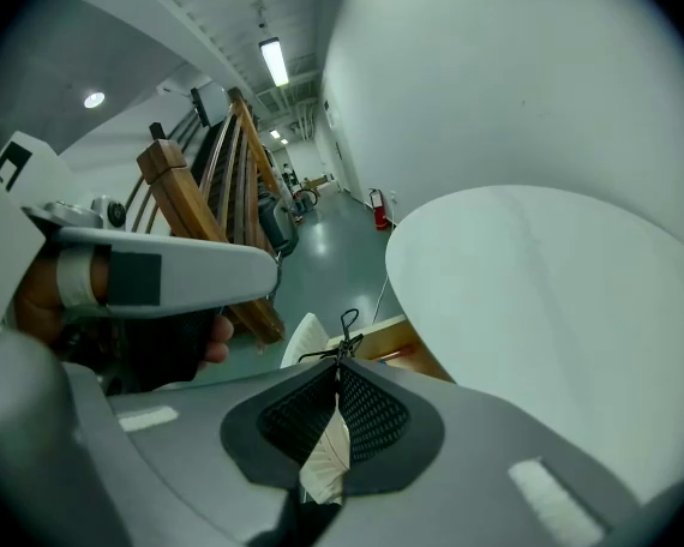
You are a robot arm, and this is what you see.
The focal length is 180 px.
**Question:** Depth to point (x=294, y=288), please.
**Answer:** 1.678 metres

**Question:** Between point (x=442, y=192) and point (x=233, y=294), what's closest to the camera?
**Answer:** point (x=233, y=294)

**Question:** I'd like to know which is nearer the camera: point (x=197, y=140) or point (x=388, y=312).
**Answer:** point (x=388, y=312)

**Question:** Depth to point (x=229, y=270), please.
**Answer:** 0.074 metres

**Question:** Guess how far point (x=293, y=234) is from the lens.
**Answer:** 2.333 metres

